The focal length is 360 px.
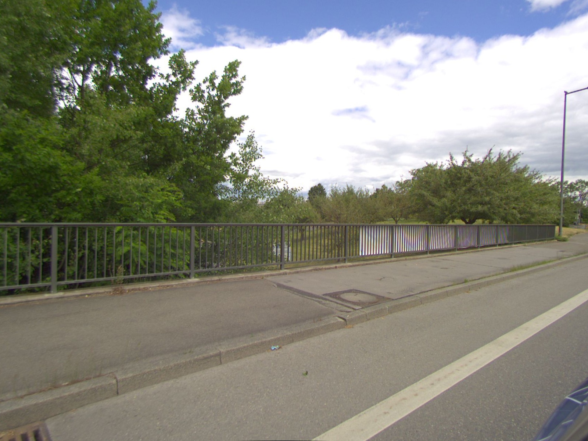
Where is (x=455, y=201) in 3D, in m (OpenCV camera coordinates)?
(10.84, -1.21, 24.79)

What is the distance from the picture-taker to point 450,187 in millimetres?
26304

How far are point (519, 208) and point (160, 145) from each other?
78.8 ft

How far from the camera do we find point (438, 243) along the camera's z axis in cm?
1317

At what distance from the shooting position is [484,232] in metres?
15.9

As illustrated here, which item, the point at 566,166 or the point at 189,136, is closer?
the point at 189,136

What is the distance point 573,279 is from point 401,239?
4335mm

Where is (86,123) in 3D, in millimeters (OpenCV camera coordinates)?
(-3643, -1645, 6296)

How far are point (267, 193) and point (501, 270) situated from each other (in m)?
6.52

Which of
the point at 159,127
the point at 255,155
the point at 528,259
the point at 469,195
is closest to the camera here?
the point at 159,127

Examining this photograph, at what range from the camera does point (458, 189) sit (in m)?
26.4

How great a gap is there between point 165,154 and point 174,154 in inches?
26.5

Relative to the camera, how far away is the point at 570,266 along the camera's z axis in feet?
38.8

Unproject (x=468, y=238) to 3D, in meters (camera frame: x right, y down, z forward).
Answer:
(7.04, 0.69, 14.99)

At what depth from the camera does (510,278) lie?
922 centimetres

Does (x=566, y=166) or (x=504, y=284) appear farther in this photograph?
(x=566, y=166)

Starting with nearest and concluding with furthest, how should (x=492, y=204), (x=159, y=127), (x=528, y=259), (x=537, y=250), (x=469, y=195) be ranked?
(x=159, y=127)
(x=528, y=259)
(x=537, y=250)
(x=492, y=204)
(x=469, y=195)

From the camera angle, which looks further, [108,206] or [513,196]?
[513,196]

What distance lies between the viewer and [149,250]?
6812 mm

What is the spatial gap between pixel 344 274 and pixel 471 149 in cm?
2540

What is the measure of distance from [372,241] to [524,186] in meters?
21.1

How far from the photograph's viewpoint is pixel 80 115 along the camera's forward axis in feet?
21.6

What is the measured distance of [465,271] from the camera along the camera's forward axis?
9349 millimetres
